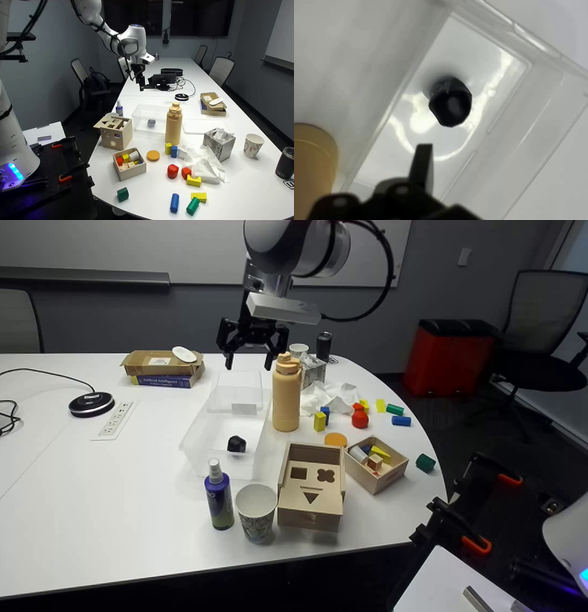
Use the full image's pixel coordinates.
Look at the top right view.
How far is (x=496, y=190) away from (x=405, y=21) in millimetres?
271

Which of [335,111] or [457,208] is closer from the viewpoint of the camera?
[457,208]

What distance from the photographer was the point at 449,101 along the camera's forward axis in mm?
438

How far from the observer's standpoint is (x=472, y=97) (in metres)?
0.497

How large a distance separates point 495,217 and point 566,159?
0.183m

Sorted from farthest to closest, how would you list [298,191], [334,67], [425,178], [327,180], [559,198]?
[559,198]
[334,67]
[327,180]
[298,191]
[425,178]

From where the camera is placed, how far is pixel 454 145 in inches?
20.67

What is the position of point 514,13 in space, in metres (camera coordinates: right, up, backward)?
(0.099, 0.130, -0.462)

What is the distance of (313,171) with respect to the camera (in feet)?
1.273

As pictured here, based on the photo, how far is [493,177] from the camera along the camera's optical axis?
20.38 inches

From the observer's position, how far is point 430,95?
48.5cm

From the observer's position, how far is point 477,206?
52.8 cm

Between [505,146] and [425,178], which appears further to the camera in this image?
[505,146]

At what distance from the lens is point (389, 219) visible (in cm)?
11.2

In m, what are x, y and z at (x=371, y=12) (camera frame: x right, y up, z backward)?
(-0.084, 0.119, -0.428)

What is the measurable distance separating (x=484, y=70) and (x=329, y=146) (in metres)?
0.232

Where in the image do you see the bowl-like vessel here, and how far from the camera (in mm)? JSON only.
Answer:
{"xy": [528, 127], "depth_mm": 487}

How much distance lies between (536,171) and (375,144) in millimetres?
228
